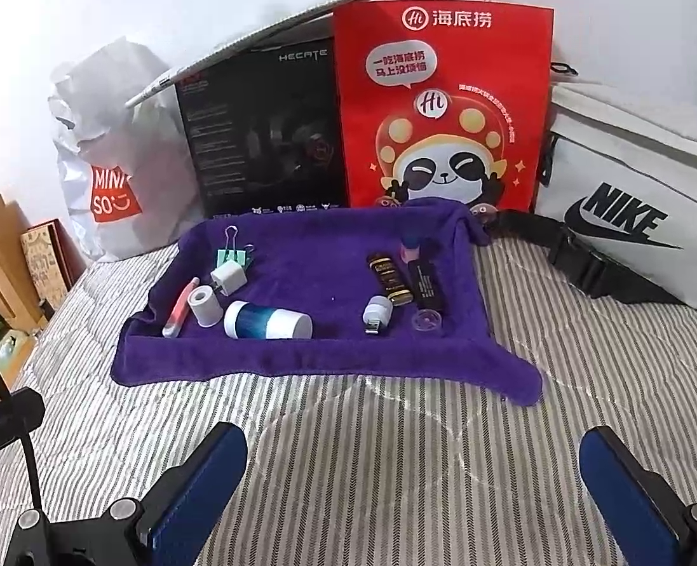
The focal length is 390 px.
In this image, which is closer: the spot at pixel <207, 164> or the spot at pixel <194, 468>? The spot at pixel <194, 468>
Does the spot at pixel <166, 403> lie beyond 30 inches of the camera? No
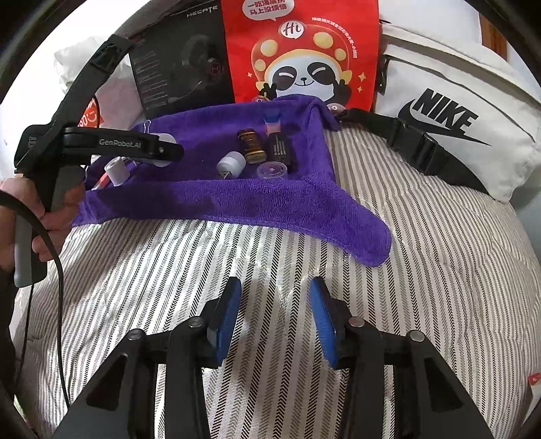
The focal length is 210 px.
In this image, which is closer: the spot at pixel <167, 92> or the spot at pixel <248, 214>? The spot at pixel <248, 214>
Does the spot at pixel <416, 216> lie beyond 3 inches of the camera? Yes
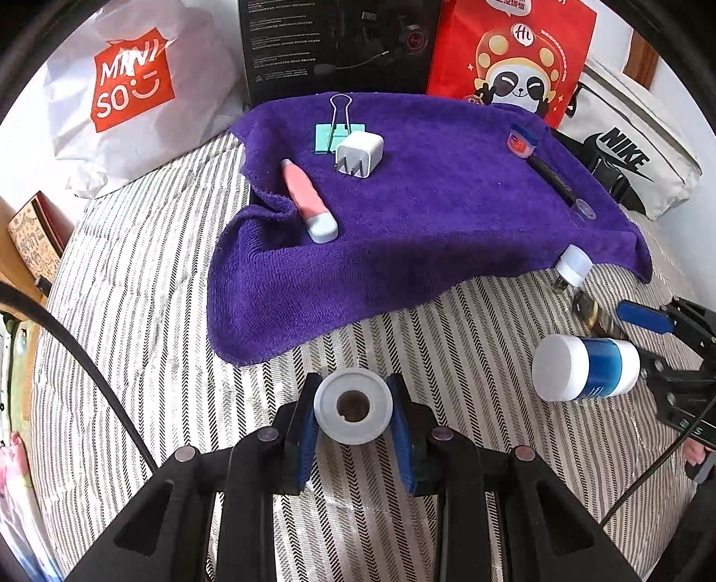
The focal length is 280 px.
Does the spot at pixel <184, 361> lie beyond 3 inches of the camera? Yes
